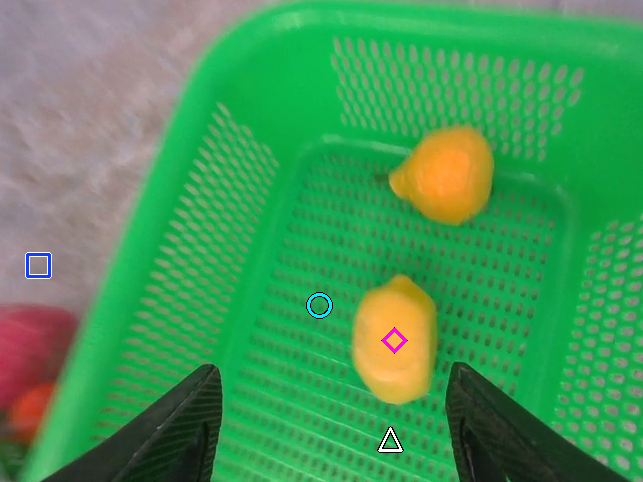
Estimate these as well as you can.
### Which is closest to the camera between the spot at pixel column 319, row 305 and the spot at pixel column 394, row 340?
spot at pixel column 394, row 340

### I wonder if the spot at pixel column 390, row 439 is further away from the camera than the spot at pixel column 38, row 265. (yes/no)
no

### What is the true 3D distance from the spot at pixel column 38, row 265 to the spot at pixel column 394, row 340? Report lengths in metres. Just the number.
0.310

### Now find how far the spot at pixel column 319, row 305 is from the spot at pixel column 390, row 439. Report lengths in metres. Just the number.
0.093

